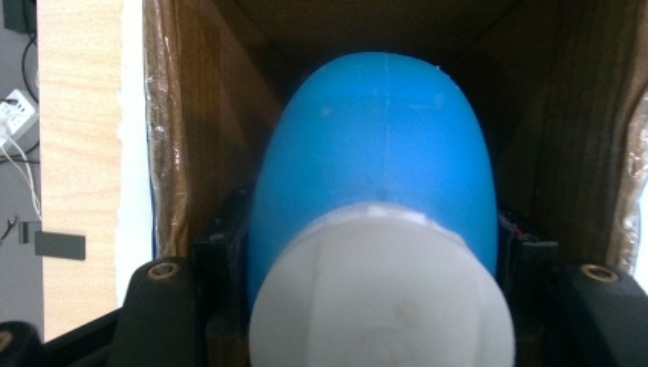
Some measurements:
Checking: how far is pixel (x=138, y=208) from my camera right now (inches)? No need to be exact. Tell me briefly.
10 in, roughly.

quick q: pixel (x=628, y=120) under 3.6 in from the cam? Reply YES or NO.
YES

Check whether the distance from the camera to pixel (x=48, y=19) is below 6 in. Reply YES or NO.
NO

